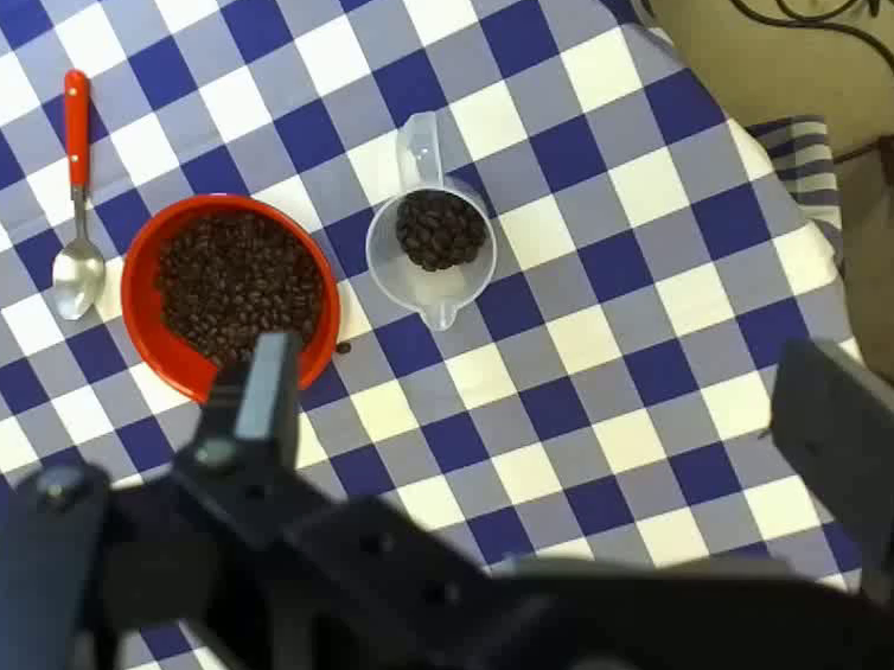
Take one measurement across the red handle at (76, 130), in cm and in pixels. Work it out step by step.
Actual span ≈ 8.7 cm
Opposite edges: (76, 70), (76, 186)
Span in the image = 186 - 70 = 116 px
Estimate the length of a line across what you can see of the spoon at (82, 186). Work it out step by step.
Actual span ≈ 18.5 cm
Opposite edges: (76, 320), (87, 81)
Span in the image = √((87 - 76)² + (320 - 81)²) = 239 px
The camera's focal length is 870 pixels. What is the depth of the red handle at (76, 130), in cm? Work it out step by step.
Depth = focal length · actual span / span in the image = 870 · 8.7 / 116 = 65.2 cm
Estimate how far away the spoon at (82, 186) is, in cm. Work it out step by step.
Depth = focal length · actual span / span in the image = 870 · 18.5 / 239 = 67.3 cm
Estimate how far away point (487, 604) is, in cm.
8.2
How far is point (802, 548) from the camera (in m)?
0.640
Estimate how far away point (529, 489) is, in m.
0.669
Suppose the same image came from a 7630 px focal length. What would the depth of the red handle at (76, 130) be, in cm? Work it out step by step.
Depth = focal length · actual span / span in the image = 7630 · 8.7 / 116 = 572.2 cm
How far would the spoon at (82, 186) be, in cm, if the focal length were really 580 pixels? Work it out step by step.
Depth = focal length · actual span / span in the image = 580 · 18.5 / 239 = 44.9 cm
